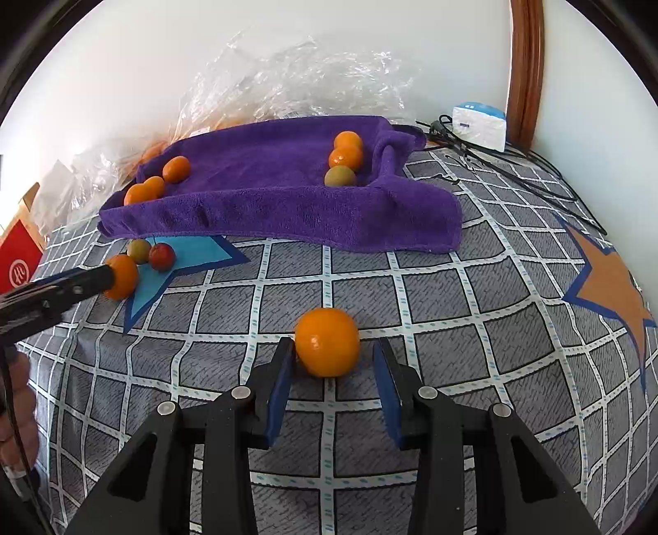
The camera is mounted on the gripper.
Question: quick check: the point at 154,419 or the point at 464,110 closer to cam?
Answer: The point at 154,419 is in front.

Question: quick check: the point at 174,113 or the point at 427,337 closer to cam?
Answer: The point at 427,337 is in front.

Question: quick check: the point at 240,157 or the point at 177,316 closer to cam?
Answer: The point at 177,316 is in front.

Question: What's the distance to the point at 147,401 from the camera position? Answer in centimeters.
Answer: I'd estimate 10.5 centimetres.

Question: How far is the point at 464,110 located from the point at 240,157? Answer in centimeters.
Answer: About 33.5 centimetres apart.

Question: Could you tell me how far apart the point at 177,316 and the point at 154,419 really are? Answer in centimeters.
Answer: That's roughly 10.4 centimetres.

